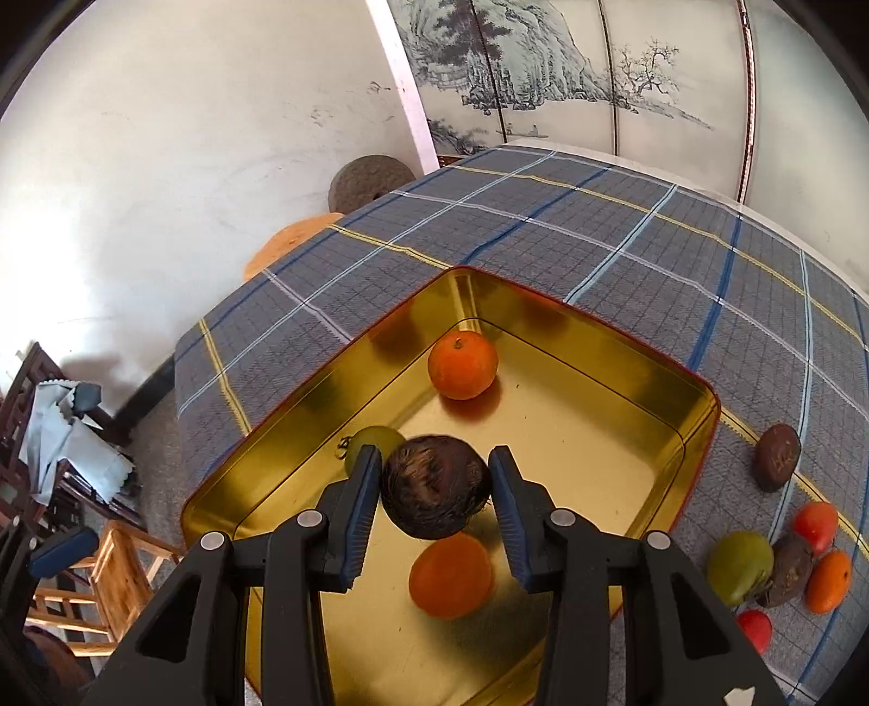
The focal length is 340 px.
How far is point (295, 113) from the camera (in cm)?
105.3
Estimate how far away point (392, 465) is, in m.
0.10
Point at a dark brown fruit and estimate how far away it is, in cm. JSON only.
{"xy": [435, 486], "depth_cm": 9.5}
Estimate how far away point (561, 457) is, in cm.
16.2
